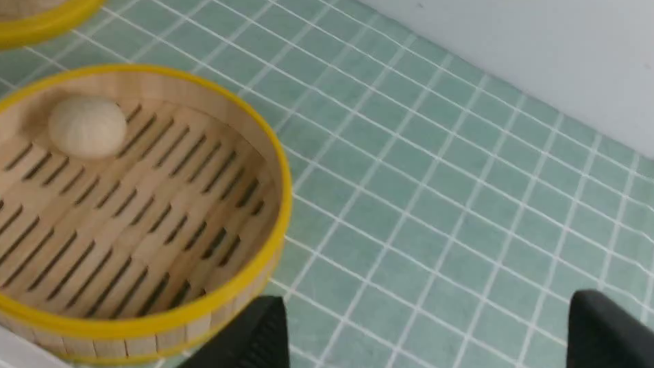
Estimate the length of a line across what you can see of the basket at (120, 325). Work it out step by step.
Physical span ≈ 22.5 cm
Edges: (120, 64), (120, 364)
Span in pixels = 364 - 64 = 300 px
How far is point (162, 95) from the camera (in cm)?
50.9
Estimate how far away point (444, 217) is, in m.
0.57
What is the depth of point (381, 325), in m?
0.50
